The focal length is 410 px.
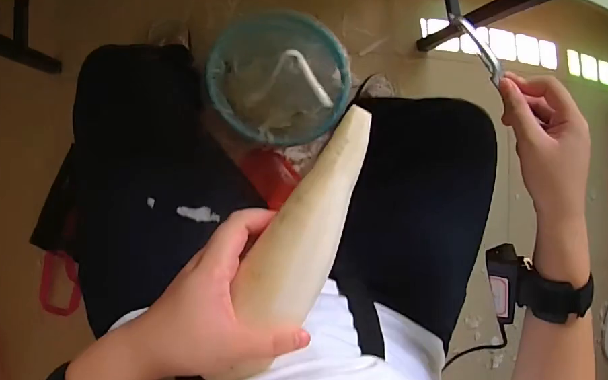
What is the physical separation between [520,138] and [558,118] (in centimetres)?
4.4

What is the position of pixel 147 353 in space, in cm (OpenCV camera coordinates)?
(-9.9, 10.4, 23.4)

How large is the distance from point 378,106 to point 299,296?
41.7 centimetres

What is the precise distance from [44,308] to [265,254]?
3.128 feet

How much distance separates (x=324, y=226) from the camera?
0.26m

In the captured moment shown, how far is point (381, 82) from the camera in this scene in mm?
1010

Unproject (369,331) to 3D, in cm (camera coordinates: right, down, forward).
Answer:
(6.1, 12.2, 34.7)

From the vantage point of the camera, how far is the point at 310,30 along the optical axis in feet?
2.42

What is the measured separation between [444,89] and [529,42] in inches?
15.50

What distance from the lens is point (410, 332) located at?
1.320 feet

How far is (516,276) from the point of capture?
328 mm

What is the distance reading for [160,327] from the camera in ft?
0.79

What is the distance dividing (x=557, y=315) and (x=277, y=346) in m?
0.24

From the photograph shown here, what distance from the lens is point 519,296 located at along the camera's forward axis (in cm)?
33.0

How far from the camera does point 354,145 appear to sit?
0.26 m

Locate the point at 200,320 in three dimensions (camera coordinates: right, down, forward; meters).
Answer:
(-0.063, 0.080, 0.240)

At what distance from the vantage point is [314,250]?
256 millimetres
